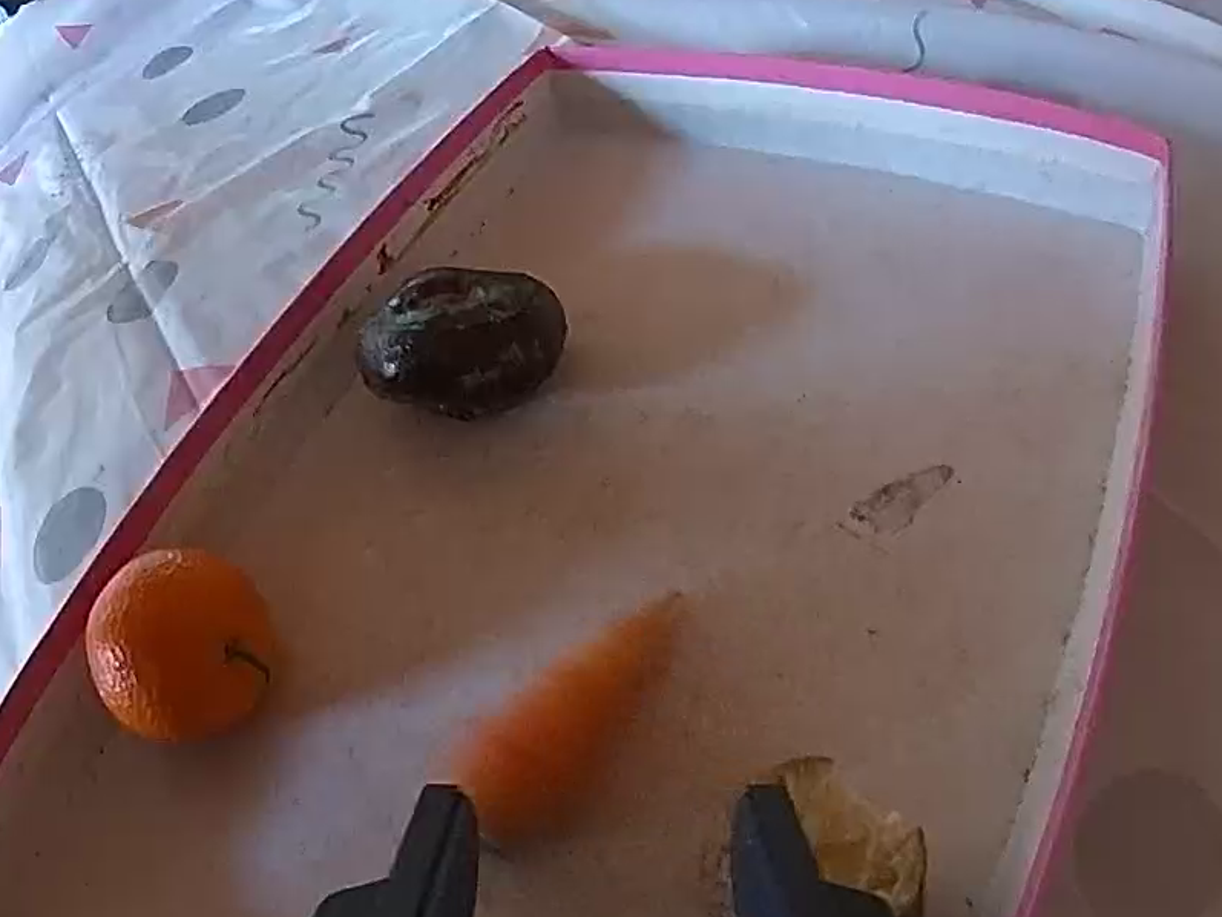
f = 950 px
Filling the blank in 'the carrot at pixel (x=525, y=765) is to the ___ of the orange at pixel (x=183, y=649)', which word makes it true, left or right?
right
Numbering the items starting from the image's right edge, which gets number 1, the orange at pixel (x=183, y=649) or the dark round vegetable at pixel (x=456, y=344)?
the dark round vegetable
